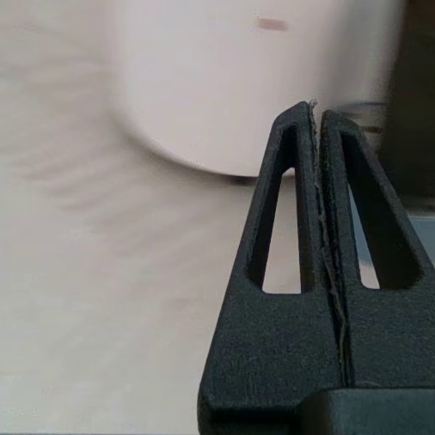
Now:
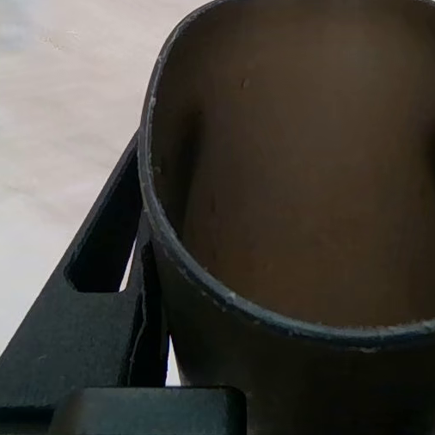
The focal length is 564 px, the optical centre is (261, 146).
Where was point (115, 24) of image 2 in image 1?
out of view
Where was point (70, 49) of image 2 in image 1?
out of view
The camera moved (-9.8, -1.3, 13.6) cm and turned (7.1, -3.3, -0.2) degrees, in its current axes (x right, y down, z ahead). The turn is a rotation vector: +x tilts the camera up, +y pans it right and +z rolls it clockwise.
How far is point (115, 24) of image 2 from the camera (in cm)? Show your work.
In image 1: out of view, so can't triangulate
Depth ≈ 58.0 cm
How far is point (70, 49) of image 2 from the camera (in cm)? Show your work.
In image 1: out of view, so can't triangulate
Depth ≈ 51.5 cm
